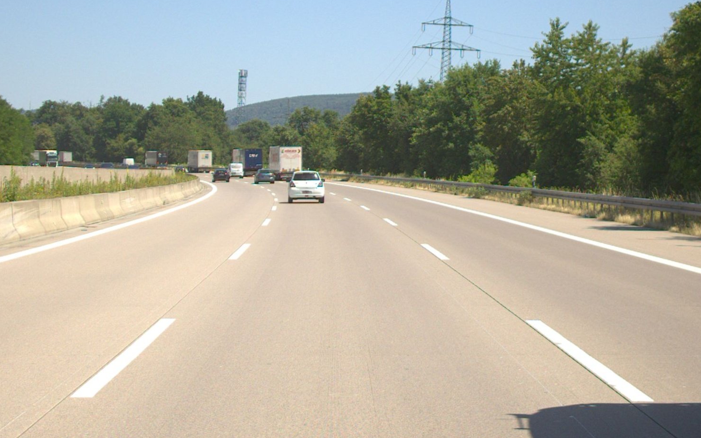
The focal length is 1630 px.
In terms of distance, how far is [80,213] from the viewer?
44.0 m

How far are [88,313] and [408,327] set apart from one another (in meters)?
3.74

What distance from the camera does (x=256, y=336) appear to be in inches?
604

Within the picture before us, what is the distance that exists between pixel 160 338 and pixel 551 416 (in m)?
5.62

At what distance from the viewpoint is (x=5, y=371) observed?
41.4 ft

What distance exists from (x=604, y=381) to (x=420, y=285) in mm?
10317

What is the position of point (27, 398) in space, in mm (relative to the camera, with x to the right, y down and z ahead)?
(-2190, 1211, 11059)

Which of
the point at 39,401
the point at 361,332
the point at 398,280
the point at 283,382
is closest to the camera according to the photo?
the point at 39,401

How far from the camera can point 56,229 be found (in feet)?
129

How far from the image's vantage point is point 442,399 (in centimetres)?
1118

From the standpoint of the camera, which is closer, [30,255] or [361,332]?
[361,332]

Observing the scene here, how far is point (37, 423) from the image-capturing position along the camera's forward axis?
9977mm

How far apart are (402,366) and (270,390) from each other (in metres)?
1.69

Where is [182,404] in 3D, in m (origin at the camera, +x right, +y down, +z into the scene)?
(-1.12, 1.22, 10.81)

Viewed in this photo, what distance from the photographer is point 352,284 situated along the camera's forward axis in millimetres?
22523

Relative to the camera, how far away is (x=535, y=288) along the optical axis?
22.0 meters

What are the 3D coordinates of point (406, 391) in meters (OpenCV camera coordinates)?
(0.39, 1.22, 11.56)

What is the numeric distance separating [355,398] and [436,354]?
114 inches

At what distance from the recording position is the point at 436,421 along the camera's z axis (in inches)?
402

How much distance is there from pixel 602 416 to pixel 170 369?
3.81 meters

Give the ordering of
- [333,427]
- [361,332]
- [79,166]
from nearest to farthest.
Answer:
[333,427], [361,332], [79,166]

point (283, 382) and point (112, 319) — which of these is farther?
point (112, 319)
